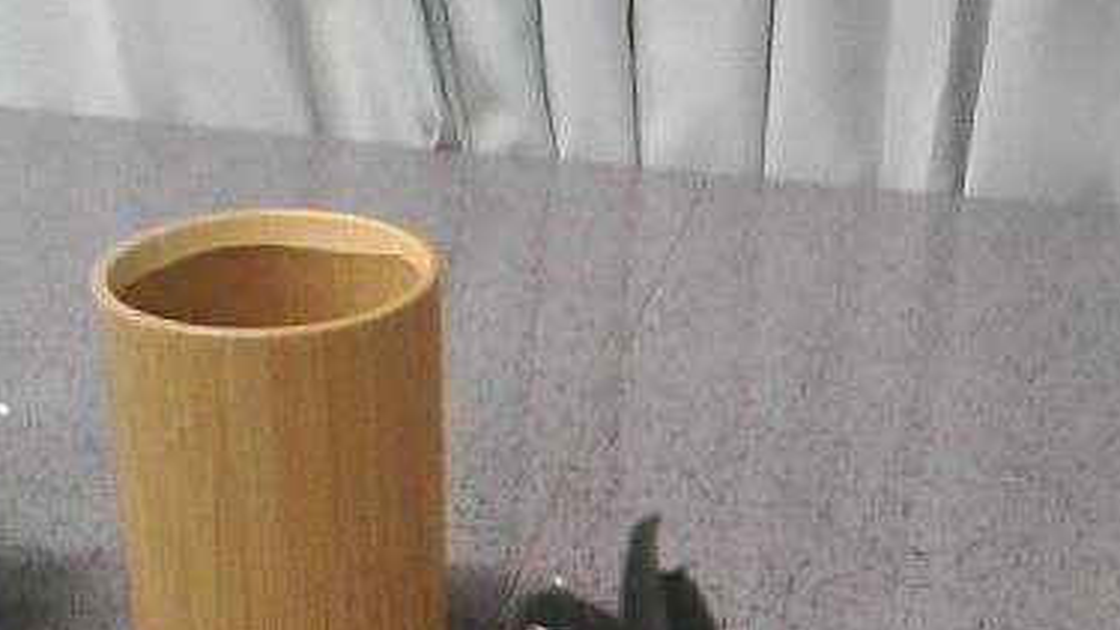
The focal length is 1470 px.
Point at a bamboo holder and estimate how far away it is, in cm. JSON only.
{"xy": [273, 338], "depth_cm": 32.0}
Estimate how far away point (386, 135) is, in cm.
86.5
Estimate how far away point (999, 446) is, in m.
0.546
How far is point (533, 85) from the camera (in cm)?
83.1
